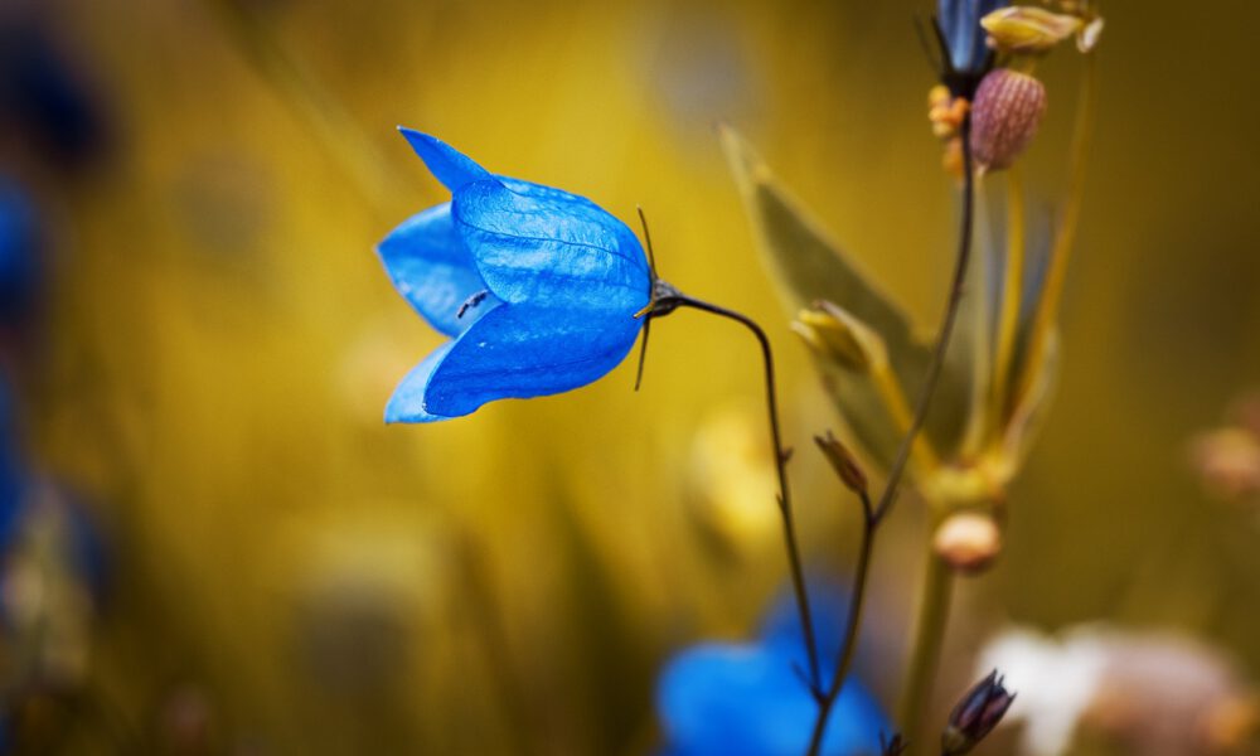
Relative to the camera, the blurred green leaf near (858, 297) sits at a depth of 13.7 cm.
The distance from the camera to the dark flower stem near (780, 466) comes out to 12.3 cm.
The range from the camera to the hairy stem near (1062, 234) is 13.3 cm.
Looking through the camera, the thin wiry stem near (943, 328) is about 12.4 cm away.
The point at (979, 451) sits 13.9 cm from the camera.
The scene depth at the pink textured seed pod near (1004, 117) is 11.8 cm.
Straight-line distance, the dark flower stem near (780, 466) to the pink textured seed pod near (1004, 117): 2.8 cm.
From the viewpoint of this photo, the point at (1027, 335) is 13.8 cm away.
